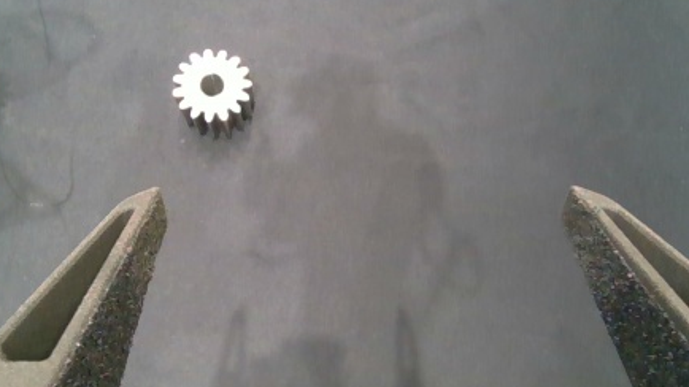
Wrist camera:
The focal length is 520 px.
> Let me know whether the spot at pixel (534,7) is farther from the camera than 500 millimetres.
Nope.
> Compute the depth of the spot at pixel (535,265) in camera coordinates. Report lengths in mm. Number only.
357
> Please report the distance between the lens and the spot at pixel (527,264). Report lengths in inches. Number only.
14.1
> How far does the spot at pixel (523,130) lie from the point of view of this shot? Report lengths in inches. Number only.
15.0
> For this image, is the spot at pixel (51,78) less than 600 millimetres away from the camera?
Yep.
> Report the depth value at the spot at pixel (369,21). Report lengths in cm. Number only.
39.0
